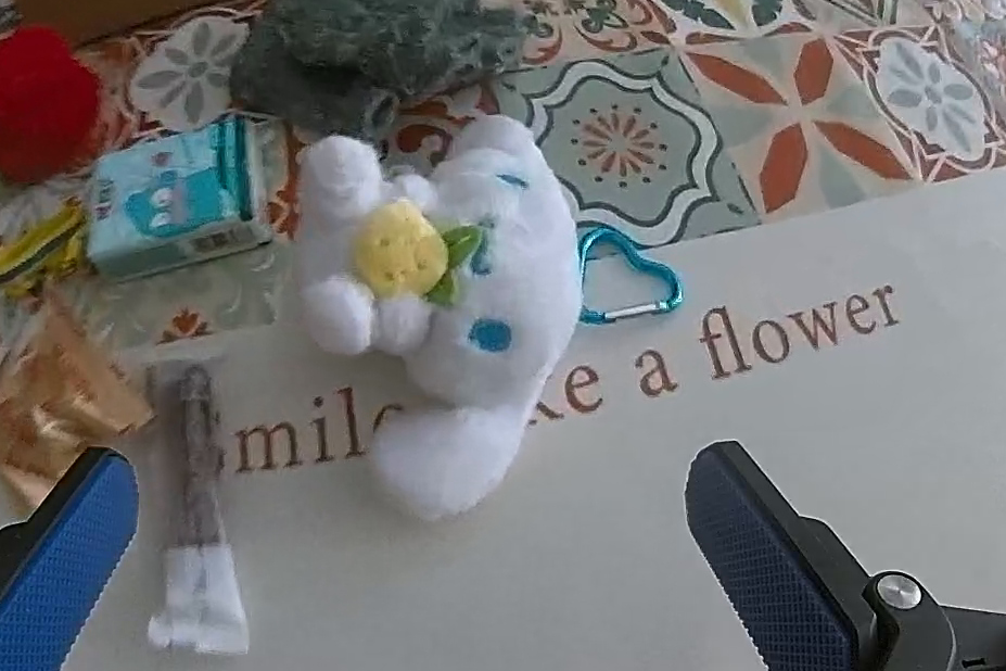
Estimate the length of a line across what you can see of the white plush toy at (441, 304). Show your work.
Real size ≈ 10.1 cm
Endpoints: (425, 177), (469, 507)
Size in the image = √((469 − 425)² + (507 − 177)²) = 333 px
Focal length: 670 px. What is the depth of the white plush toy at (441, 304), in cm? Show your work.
Depth = focal length × real size ÷ size in the image = 670 × 10.1 ÷ 333 = 20.3 cm
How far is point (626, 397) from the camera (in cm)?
21.7
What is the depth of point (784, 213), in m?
0.241
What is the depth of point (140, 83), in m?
0.329
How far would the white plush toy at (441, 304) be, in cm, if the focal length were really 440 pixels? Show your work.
Depth = focal length × real size ÷ size in the image = 440 × 10.1 ÷ 333 = 13.3 cm
